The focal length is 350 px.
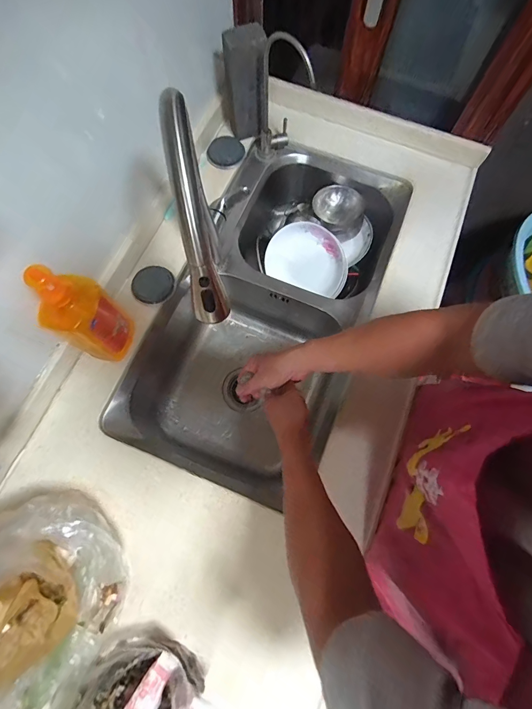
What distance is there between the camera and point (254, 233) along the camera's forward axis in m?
1.019

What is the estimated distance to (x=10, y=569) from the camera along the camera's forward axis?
1.545 feet

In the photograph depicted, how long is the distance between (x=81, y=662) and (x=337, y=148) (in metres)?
1.131

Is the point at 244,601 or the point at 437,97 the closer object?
the point at 244,601

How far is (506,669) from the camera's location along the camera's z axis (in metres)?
0.197

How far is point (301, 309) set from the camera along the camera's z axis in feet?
2.572

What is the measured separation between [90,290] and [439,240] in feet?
2.211

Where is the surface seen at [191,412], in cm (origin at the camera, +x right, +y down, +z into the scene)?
(-18.4, 14.0, 87.6)

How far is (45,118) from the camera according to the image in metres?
1.001

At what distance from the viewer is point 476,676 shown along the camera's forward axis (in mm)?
212

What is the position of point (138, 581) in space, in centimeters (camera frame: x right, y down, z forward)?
(-19.8, 35.4, 56.7)

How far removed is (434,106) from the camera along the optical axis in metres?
0.853

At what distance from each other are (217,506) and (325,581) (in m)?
0.282

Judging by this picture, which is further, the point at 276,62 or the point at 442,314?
the point at 276,62

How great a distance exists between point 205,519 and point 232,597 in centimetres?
12.4

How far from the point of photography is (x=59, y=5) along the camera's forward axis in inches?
34.13

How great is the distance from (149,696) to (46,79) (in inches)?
53.78

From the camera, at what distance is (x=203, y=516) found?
600 millimetres

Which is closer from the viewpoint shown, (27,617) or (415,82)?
(27,617)

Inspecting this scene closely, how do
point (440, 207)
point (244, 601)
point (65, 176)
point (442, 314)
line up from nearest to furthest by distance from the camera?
point (442, 314) → point (244, 601) → point (440, 207) → point (65, 176)

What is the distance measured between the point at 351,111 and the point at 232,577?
99.9 cm

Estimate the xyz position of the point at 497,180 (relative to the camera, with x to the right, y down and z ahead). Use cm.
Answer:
(58.9, -44.4, 86.9)

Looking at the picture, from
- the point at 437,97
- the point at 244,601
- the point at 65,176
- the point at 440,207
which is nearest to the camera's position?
the point at 244,601
